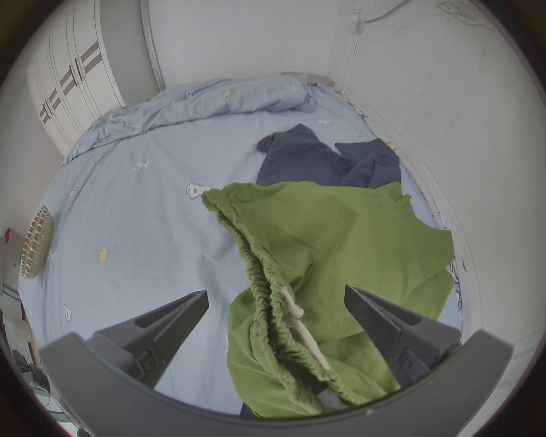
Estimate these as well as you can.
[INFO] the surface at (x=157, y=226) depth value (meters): 0.213
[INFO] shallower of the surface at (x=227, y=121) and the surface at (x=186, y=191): surface at (x=186, y=191)
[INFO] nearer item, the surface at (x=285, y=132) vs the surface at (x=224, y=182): surface at (x=224, y=182)
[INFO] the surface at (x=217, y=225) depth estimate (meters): 0.218
